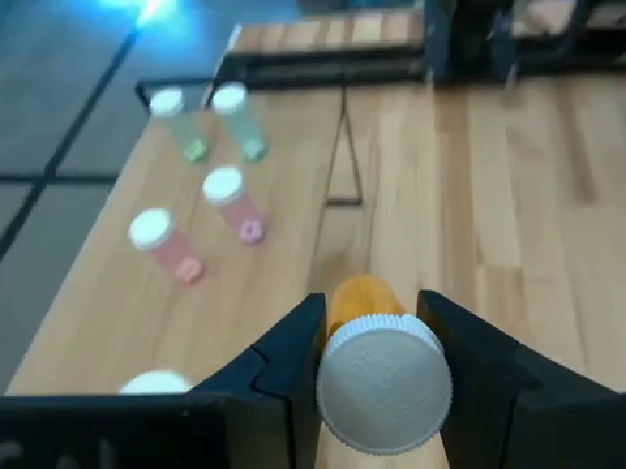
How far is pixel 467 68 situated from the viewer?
572 mm

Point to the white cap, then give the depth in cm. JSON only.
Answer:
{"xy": [384, 378], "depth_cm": 7.7}

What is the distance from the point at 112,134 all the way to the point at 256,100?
1724mm

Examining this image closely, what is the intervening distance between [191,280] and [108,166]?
190.2cm

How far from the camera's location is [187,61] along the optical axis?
92.01 inches

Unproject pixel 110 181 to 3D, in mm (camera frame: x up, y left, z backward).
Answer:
(234, 900, -1913)

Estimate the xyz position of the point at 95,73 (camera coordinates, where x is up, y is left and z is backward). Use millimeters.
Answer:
(917, 1234, -2452)

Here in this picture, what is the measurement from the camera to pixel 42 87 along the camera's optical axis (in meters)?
2.472

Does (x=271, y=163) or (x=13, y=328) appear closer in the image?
(x=271, y=163)

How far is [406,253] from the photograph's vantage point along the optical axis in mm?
458

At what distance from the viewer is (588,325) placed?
37.7 centimetres

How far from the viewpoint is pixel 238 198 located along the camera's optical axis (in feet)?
0.930

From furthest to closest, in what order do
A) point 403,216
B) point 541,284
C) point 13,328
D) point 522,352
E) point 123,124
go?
1. point 123,124
2. point 13,328
3. point 403,216
4. point 541,284
5. point 522,352

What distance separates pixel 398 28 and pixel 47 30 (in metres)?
3.063

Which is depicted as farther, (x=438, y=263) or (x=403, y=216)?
(x=403, y=216)

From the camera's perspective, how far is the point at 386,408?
76mm

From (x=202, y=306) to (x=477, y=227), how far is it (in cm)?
30.9

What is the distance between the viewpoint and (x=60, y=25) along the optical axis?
2.858 metres
